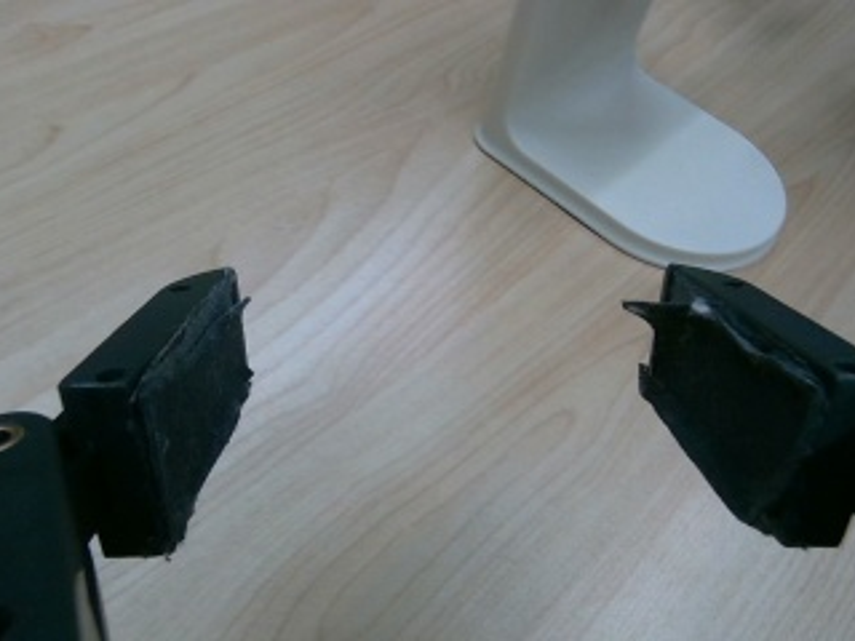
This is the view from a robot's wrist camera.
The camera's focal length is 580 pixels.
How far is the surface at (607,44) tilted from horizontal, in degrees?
88°.
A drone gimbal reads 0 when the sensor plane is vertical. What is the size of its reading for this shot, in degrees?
55°.
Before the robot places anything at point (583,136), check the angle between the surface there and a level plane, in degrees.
6°.
